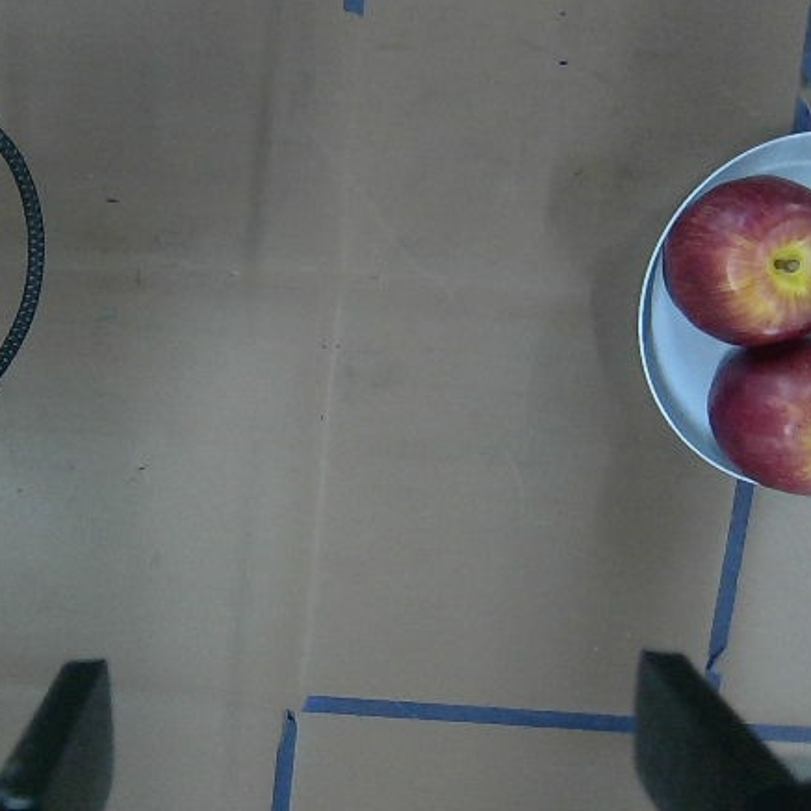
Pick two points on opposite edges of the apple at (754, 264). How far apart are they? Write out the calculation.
Real span ≈ 7.6 cm
Opposite edges: (718, 338), (795, 183)
Span in pixels = √((795 − 718)² + (338 − 183)²) = 173 px
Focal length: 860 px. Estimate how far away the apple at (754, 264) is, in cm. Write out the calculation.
Distance from the camera = focal length × real span / span in pixels = 860 × 7.6 / 173 = 37.8 cm
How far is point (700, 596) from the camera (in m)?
0.481
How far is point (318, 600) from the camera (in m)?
0.476
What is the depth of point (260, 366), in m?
0.457
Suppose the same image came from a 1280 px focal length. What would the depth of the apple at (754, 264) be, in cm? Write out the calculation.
Distance from the camera = focal length × real span / span in pixels = 1280 × 7.6 / 173 = 56.2 cm
